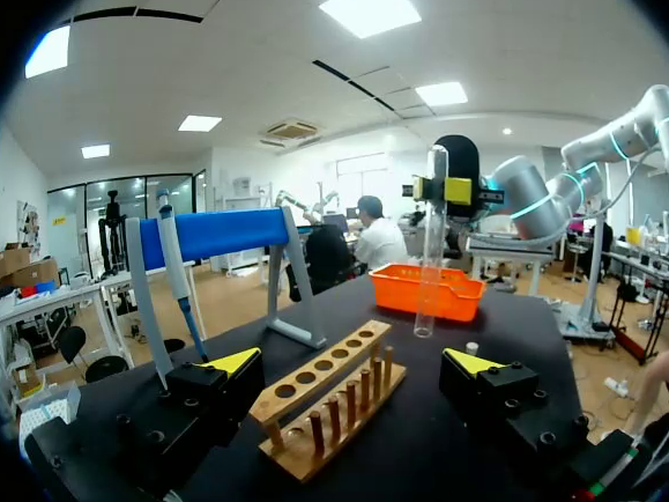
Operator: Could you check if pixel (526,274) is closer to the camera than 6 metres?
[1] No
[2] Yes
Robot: 2
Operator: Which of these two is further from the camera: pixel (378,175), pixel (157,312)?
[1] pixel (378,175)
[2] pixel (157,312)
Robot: 1
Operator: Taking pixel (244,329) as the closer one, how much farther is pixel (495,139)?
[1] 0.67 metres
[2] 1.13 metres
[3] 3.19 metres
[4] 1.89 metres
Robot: 3
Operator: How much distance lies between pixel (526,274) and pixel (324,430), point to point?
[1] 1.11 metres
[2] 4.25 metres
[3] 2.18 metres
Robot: 2
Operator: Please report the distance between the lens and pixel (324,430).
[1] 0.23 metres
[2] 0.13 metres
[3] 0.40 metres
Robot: 1
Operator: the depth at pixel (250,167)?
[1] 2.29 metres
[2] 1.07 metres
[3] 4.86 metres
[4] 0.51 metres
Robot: 3
